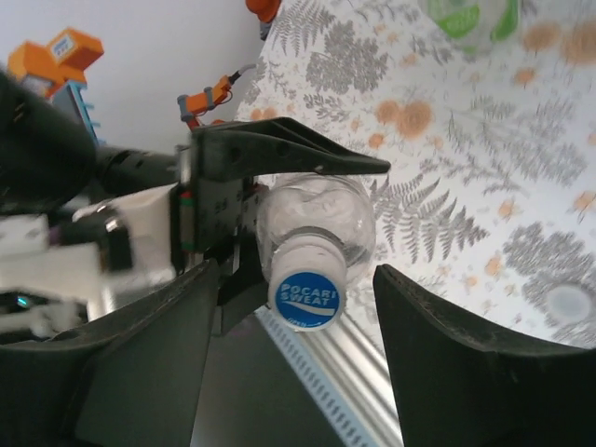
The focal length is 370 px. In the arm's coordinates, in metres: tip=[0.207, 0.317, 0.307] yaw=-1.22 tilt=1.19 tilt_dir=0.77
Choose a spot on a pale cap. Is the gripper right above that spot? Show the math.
Pale cap: pixel (568, 302)
Where the gripper would land: (295, 269)
Error right in the picture: about 0.041 m
Error up in the picture: about -0.025 m
Picture right, in the arm's axes = (cos(yaw), sin(yaw)) = (cos(-1.22), sin(-1.22)) = (0.344, -0.939)
Picture up, in the arm's axes = (-sin(yaw), cos(yaw)) = (0.939, 0.344)
Move = error right * picture right + error up * picture up = 0.041 * (0.344, -0.939) + (-0.025) * (0.939, 0.344) = (-0.009, -0.047) m
New position = tip + move = (0.207, 0.317) + (-0.009, -0.047) = (0.198, 0.270) m
Distance to move = sqrt((-0.009)^2 + (-0.047)^2) = 0.048 m
Lined up (within 0.02 m)? 0.048 >= 0.02, so no
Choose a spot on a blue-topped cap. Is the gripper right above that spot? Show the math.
Blue-topped cap: pixel (306, 296)
Where the gripper would land: (295, 269)
Error right in the picture: about 0.012 m
Error up in the picture: about -0.010 m
Picture right, in the arm's axes = (cos(yaw), sin(yaw)) = (cos(-1.22), sin(-1.22)) = (0.344, -0.939)
Picture up, in the arm's axes = (-sin(yaw), cos(yaw)) = (0.939, 0.344)
Move = error right * picture right + error up * picture up = 0.012 * (0.344, -0.939) + (-0.010) * (0.939, 0.344) = (-0.005, -0.015) m
New position = tip + move = (0.207, 0.317) + (-0.005, -0.015) = (0.202, 0.302) m
Distance to move = sqrt((-0.005)^2 + (-0.015)^2) = 0.016 m
Lined up (within 0.02 m)? 0.016 < 0.02, so yes
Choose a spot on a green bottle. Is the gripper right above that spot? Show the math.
Green bottle: pixel (467, 19)
Where the gripper would land: (295, 269)
Error right in the picture: about 0.003 m
Error up in the picture: about 0.223 m
Picture right, in the arm's axes = (cos(yaw), sin(yaw)) = (cos(-1.22), sin(-1.22)) = (0.344, -0.939)
Picture up, in the arm's axes = (-sin(yaw), cos(yaw)) = (0.939, 0.344)
Move = error right * picture right + error up * picture up = 0.003 * (0.344, -0.939) + 0.223 * (0.939, 0.344) = (0.210, 0.074) m
New position = tip + move = (0.207, 0.317) + (0.210, 0.074) = (0.417, 0.391) m
Distance to move = sqrt(0.210^2 + 0.074^2) = 0.223 m
Lined up (within 0.02 m)? 0.223 >= 0.02, so no
